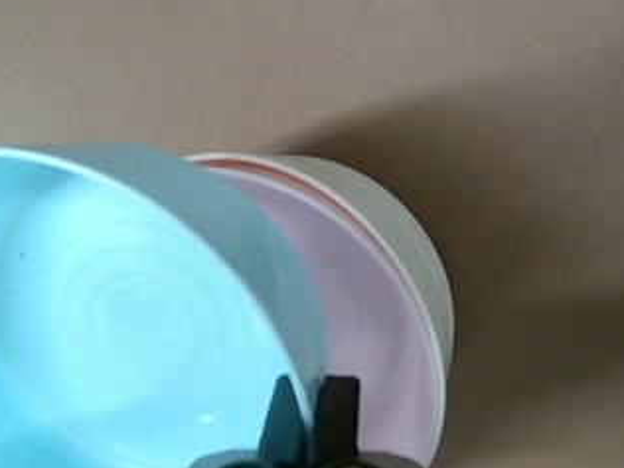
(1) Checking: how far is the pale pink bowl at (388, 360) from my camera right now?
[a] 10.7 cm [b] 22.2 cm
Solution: b
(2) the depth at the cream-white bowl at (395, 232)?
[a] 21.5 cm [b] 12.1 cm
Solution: a
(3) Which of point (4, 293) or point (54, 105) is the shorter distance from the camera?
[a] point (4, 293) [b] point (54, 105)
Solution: a
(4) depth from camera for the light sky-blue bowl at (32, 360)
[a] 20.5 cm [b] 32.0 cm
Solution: a
